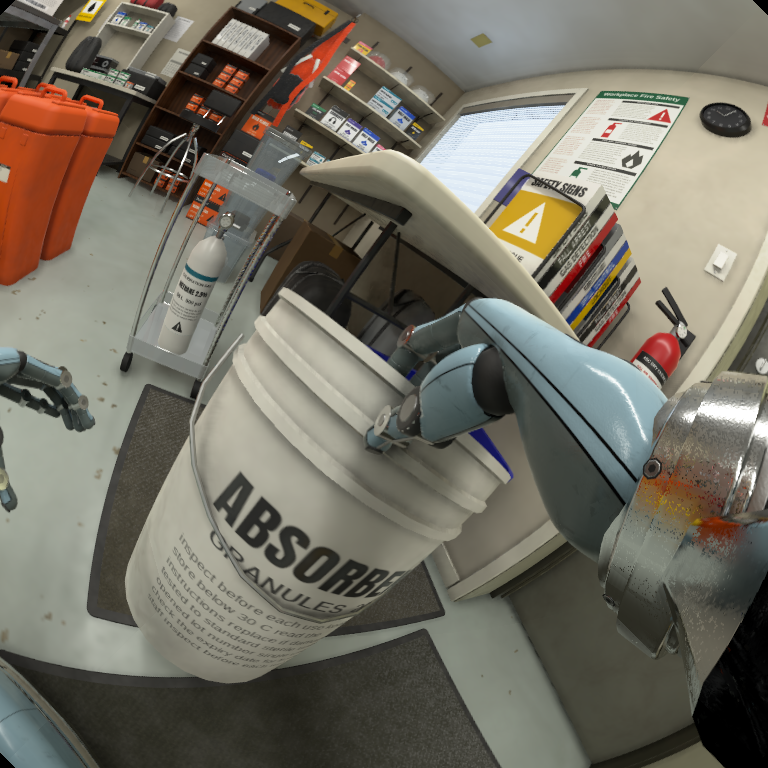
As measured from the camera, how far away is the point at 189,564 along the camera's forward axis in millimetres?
211

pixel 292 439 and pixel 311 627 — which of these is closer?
pixel 292 439

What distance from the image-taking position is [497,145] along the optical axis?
150.8cm

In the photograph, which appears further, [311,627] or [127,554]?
[127,554]

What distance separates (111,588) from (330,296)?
1053 millimetres

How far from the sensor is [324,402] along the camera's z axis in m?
0.198

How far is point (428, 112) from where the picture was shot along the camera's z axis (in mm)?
2090

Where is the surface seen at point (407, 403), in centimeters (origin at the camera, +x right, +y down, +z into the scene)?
(1.1, 0.9, 14.7)

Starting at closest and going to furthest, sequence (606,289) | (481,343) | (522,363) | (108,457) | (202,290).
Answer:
1. (522,363)
2. (481,343)
3. (108,457)
4. (606,289)
5. (202,290)

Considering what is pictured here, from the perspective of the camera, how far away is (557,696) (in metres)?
0.615

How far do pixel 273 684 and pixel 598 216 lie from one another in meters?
1.102

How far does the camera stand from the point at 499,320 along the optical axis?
0.366 feet

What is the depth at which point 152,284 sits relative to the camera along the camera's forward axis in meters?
1.083

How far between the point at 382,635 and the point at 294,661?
0.798 feet

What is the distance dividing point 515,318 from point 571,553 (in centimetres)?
109.5

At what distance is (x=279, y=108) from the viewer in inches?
63.77

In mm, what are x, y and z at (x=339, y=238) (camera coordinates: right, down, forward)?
(-430, -1407, 2867)

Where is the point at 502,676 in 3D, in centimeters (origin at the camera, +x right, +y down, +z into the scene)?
(35.8, 88.3, 63.4)

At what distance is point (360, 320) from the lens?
1.951m

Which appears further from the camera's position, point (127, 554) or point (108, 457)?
point (108, 457)

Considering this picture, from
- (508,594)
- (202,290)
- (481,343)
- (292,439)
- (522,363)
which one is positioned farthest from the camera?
(508,594)

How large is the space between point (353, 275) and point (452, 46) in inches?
104.84

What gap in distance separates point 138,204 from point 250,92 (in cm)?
147.4
